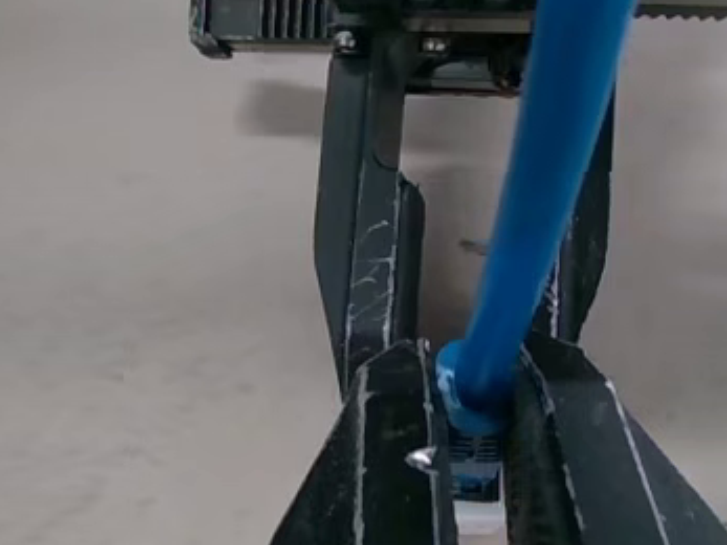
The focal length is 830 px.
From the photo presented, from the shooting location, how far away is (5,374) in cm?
14.8

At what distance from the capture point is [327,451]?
0.07 meters

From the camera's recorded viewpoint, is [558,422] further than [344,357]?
No

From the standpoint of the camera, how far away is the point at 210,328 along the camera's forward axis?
0.15 m

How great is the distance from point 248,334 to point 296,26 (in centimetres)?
5.6

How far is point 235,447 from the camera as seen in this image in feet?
0.46

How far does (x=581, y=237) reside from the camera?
0.13 metres

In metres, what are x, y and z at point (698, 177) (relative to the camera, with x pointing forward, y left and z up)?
(0.156, -0.064, 0.018)

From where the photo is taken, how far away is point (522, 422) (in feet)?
0.26

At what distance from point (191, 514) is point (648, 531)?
0.299 feet

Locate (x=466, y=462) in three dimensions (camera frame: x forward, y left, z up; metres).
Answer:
(0.095, -0.012, -0.022)

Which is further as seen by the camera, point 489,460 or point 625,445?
point 489,460

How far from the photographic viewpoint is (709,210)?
154 millimetres

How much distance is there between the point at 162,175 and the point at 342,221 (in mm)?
50

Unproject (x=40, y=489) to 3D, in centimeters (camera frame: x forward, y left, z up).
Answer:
(13.9, 5.4, -3.6)

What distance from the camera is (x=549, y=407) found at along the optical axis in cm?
7.6

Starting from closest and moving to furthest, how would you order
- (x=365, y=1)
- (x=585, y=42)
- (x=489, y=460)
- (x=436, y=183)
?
1. (x=585, y=42)
2. (x=489, y=460)
3. (x=365, y=1)
4. (x=436, y=183)

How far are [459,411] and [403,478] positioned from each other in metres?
0.02

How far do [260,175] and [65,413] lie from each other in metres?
0.06

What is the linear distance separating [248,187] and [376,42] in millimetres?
43

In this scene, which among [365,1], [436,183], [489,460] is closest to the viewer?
[489,460]

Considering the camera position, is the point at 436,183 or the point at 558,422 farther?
the point at 436,183

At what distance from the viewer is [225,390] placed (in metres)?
0.14
